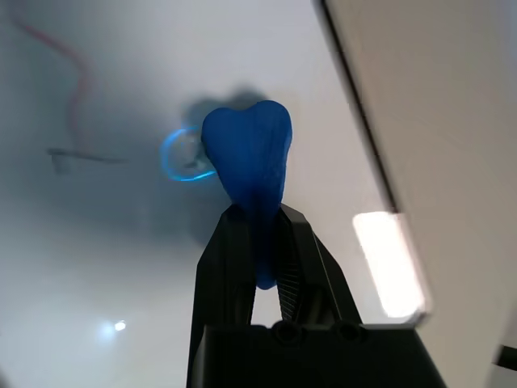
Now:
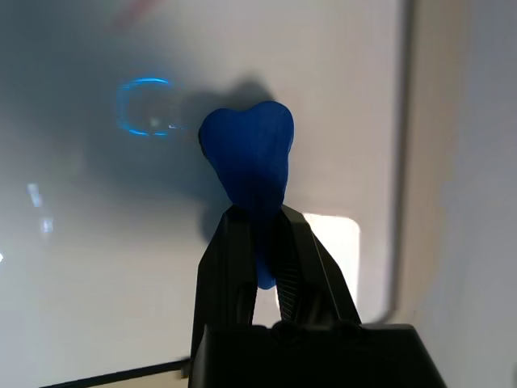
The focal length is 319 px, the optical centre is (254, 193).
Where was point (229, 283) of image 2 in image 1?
on the gripper
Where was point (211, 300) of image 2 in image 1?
on the gripper
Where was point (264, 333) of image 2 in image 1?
on the gripper
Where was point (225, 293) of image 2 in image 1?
on the gripper
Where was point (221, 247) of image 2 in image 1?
on the gripper
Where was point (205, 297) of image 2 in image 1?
on the gripper
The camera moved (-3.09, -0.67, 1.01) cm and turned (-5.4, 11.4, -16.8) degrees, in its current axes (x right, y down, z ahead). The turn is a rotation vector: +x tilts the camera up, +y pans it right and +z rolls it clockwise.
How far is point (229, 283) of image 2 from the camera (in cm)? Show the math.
In image 1: it moves with the camera, so can't triangulate
Estimated depth ~ 8.3 cm
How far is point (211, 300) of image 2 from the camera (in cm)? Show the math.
In image 1: it moves with the camera, so can't triangulate
Estimated depth ~ 8.0 cm
